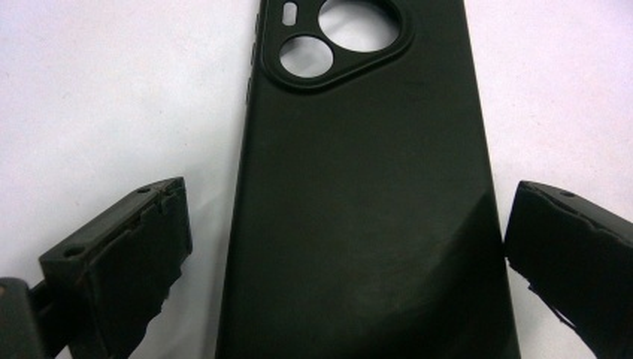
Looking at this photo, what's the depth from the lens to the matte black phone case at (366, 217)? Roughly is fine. 83 mm
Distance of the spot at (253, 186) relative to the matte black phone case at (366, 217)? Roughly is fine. 30 mm
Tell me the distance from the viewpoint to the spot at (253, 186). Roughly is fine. 83 mm
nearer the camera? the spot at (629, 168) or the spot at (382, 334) the spot at (382, 334)
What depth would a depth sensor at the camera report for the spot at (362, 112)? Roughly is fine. 93 mm
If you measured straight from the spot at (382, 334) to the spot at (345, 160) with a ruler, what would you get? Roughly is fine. 43 mm
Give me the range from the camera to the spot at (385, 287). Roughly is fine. 79 mm
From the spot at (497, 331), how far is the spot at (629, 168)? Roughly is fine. 86 mm
